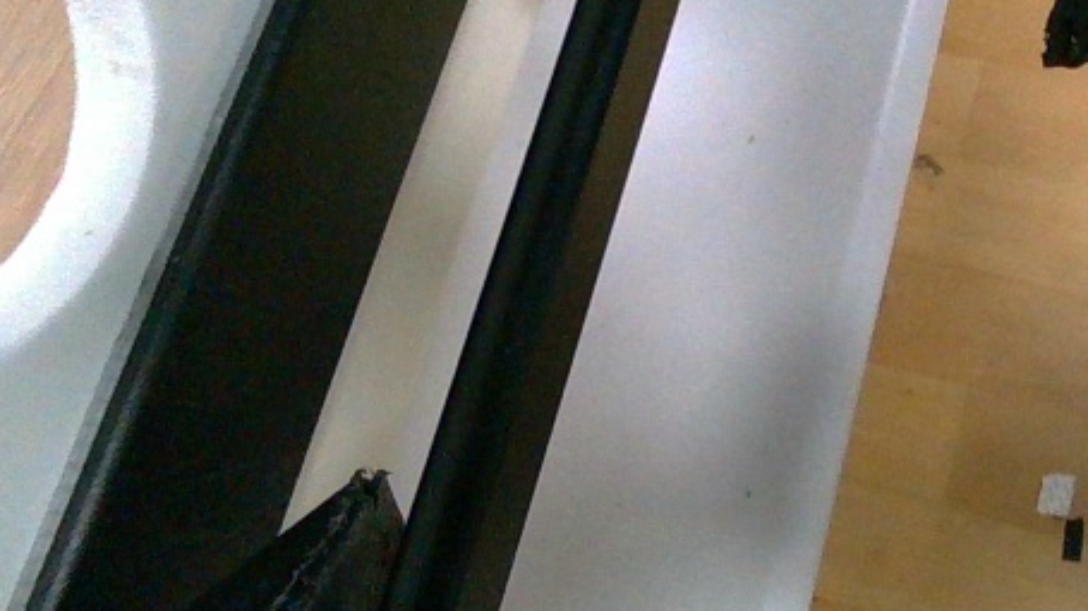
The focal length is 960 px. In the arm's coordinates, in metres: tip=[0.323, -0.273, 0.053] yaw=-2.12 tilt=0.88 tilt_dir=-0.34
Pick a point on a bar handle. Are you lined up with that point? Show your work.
Bar handle: at (538, 298)
Spot straight below the gripper: (893, 602)
Error right in the image ≈ -0.021 m
Error up in the image ≈ 0.017 m
Image right, in the arm's axes = (cos(yaw), sin(yaw)) = (cos(-2.12), sin(-2.12)) = (-0.522, -0.853)
Image up, in the arm's axes = (-sin(yaw), cos(yaw)) = (0.853, -0.522)
Move = error right · image right + error up · image up = -0.021 · (-0.522, -0.853) + 0.017 · (0.853, -0.522) = (0.025, 0.009) m
New position = tip + move = (0.323, -0.273) + (0.025, 0.009) = (0.348, -0.264) m
Distance to move = √(0.025² + 0.009²) = 0.027 m
Lined up (within 0.02 m)? 0.027 ≥ 0.02, so no
